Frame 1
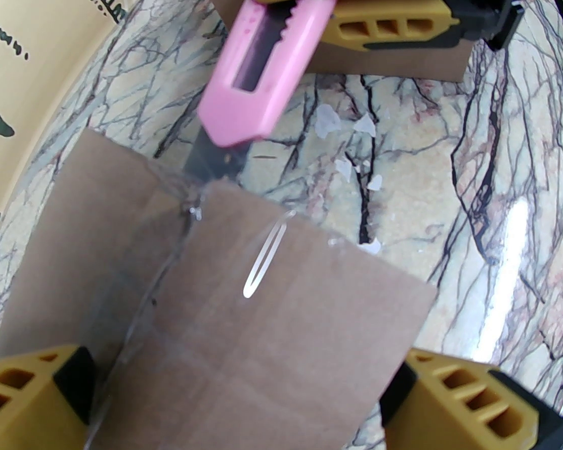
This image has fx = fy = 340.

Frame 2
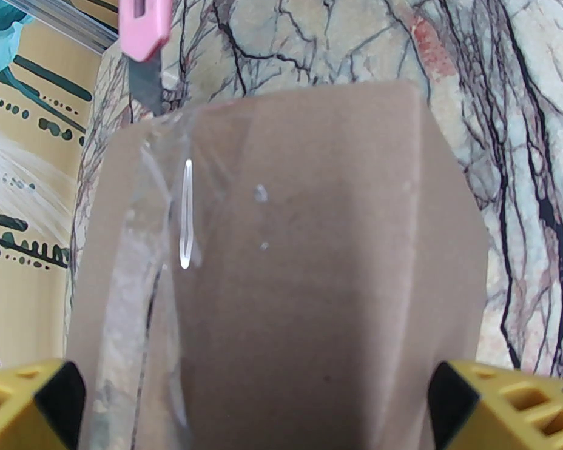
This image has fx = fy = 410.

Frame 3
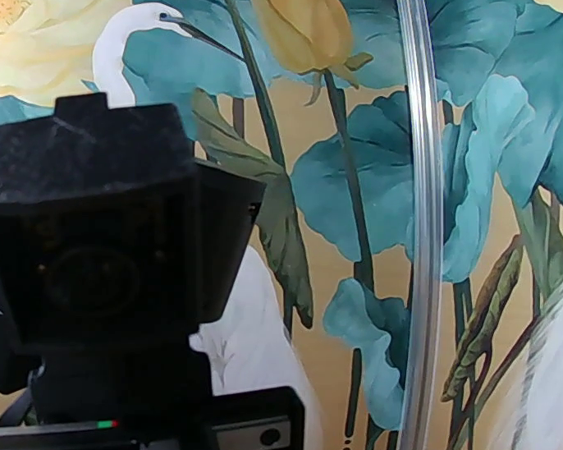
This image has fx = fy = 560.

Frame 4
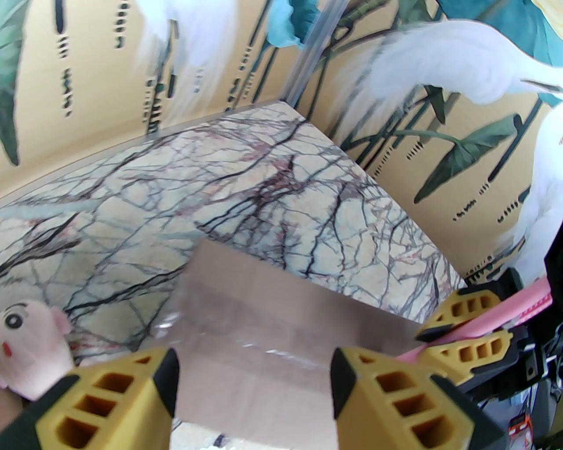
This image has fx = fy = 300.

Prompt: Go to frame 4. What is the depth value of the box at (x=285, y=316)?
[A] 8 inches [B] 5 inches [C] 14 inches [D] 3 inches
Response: A

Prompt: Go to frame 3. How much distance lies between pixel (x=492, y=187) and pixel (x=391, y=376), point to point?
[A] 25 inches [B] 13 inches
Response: B

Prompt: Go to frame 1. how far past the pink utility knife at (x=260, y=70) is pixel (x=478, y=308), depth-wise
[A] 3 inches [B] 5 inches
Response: B

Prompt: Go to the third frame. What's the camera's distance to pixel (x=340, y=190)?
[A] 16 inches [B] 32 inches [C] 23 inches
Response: B

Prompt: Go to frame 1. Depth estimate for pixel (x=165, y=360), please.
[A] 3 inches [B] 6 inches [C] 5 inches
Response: A

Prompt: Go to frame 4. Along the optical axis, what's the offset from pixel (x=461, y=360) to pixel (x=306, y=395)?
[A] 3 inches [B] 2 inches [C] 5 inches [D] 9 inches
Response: B

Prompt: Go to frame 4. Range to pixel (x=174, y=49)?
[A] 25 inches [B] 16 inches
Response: B

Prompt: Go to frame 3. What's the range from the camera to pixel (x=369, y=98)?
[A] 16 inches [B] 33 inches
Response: B

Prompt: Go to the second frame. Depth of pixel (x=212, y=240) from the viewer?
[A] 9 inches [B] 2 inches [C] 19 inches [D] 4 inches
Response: D

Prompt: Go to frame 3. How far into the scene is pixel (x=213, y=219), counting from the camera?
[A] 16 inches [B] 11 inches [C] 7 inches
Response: C

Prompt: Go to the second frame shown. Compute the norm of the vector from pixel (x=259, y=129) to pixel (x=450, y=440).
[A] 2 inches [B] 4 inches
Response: B

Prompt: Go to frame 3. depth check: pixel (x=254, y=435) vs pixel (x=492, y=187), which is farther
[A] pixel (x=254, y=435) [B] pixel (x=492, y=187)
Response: B

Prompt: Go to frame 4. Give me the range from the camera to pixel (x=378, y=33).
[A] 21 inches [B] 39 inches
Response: A

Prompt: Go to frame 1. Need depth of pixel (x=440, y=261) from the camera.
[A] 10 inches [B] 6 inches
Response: A

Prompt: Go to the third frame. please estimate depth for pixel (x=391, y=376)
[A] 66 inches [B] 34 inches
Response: B

